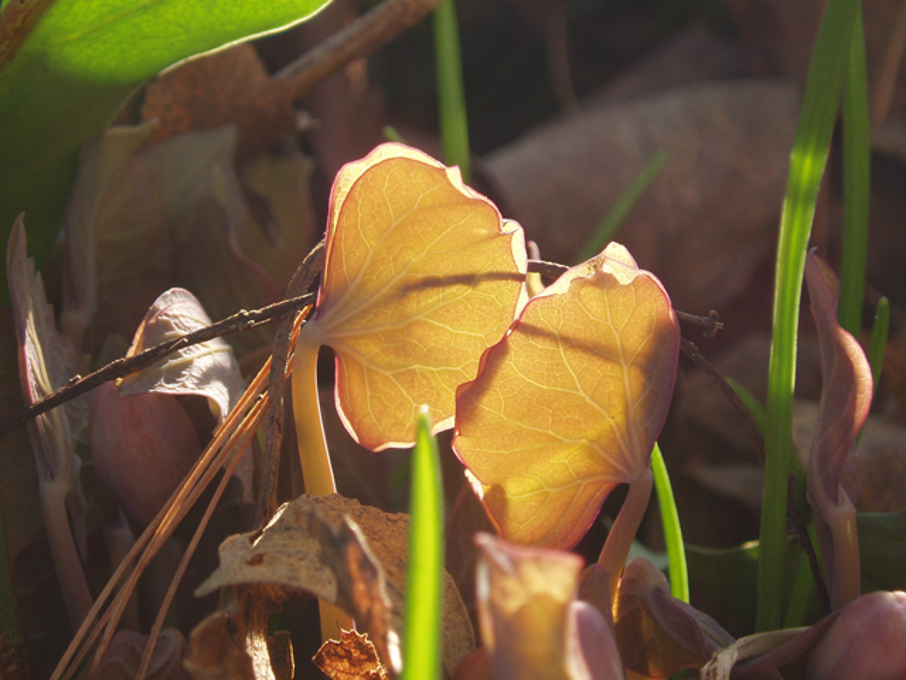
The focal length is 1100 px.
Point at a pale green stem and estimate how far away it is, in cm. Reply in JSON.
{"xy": [313, 458], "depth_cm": 13.7}
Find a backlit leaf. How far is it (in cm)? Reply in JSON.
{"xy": [569, 400], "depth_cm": 13.1}
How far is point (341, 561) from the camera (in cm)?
10.8
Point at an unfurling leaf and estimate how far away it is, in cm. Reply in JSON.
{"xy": [837, 435], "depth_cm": 13.4}
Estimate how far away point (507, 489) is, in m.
0.135
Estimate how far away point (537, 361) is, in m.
0.129
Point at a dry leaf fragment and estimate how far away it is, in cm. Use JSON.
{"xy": [341, 568], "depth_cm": 10.8}
